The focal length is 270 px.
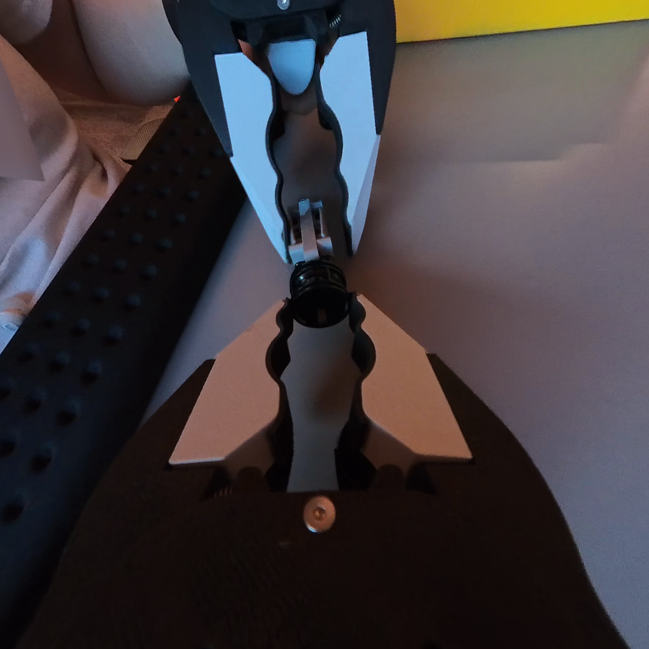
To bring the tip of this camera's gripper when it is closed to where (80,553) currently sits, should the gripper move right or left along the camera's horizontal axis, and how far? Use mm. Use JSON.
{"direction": "left", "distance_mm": 42}

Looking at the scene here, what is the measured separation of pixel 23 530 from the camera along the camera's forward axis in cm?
12.4

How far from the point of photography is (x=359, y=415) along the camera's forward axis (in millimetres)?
74

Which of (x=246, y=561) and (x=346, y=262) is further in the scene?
(x=346, y=262)

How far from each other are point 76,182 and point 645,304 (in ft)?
1.266

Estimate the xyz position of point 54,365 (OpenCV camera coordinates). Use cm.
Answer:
(-15.3, 2.3, 15.4)

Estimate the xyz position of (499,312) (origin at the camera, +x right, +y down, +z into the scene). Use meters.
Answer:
(0.099, -0.007, 0.154)

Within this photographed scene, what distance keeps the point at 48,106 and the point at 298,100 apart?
0.632ft

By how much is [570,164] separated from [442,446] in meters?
0.230

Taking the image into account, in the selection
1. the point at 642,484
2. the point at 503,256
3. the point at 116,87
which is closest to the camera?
the point at 642,484

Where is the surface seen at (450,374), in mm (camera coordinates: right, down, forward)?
(40, 16, 86)

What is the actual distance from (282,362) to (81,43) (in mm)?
350

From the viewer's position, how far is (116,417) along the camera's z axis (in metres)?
0.145

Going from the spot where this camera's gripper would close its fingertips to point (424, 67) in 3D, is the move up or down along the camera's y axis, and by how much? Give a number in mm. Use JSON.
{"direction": "up", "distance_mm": 220}

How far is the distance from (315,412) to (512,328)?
11.7 centimetres

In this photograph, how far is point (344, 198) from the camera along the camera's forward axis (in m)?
0.162

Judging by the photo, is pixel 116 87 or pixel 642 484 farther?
pixel 116 87

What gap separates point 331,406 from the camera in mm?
147

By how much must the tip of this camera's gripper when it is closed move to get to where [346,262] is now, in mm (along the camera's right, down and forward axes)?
(16, -28, 27)

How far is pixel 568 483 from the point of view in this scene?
0.120 m

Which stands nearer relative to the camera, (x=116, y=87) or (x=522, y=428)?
(x=522, y=428)

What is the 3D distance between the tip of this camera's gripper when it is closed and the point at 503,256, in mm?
115

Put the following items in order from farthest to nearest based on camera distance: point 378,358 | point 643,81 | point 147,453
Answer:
point 643,81 → point 378,358 → point 147,453

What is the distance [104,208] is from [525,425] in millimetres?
298

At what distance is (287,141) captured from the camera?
0.235 metres

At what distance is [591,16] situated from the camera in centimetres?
22.9

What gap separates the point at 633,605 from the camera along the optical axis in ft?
0.339
